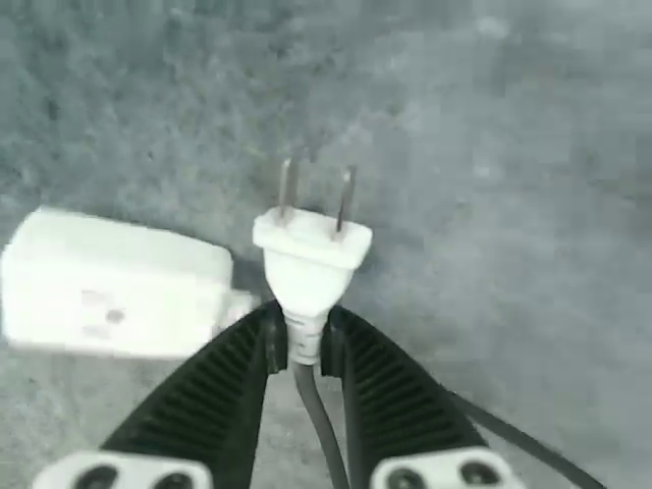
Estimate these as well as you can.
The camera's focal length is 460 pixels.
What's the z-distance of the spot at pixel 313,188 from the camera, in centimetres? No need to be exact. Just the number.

11

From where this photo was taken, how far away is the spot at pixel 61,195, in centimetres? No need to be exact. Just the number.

12

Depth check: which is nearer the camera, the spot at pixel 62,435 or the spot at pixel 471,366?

spot at pixel 471,366

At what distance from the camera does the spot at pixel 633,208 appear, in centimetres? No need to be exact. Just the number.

10

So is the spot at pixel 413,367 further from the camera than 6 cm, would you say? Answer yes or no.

yes

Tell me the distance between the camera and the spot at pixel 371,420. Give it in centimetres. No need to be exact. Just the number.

9

